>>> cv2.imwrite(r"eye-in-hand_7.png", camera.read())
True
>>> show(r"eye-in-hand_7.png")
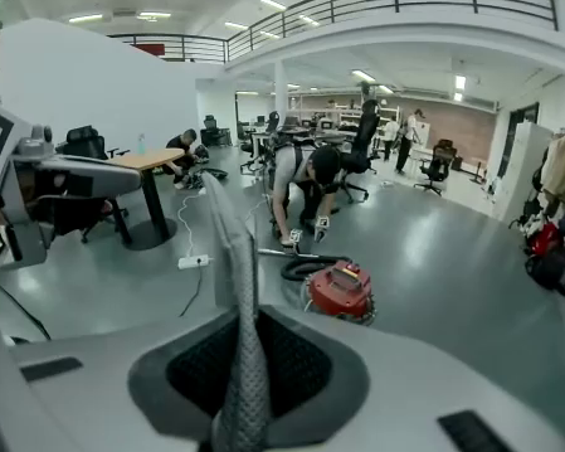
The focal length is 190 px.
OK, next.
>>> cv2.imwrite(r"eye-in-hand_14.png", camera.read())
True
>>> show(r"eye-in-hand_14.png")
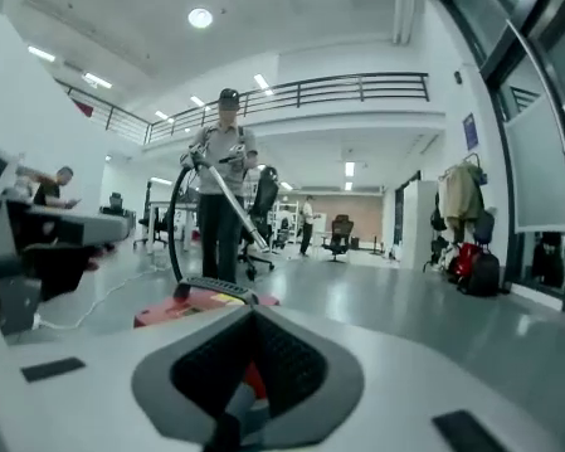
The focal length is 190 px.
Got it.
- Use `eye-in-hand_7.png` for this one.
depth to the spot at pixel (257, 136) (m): 2.72
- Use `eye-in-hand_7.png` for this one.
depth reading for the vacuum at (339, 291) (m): 0.68
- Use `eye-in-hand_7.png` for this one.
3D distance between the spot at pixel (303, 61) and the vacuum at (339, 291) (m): 5.08
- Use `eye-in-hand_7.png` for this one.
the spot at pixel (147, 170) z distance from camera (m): 1.23
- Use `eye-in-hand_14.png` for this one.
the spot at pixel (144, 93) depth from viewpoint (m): 5.36
